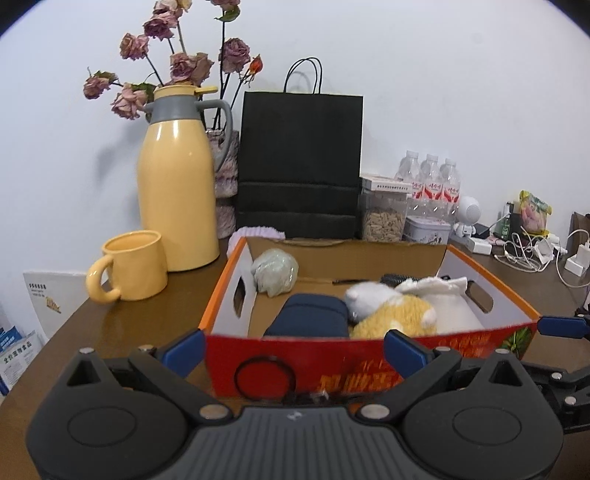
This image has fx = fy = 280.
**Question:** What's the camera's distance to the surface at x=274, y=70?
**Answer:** 53.8 centimeters

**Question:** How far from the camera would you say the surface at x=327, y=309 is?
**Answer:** 26.8 centimeters

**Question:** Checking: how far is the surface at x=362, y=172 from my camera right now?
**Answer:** 65.2 centimeters

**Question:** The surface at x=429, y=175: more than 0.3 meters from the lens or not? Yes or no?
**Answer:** Yes

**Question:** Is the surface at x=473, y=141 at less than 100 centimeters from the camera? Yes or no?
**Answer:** Yes

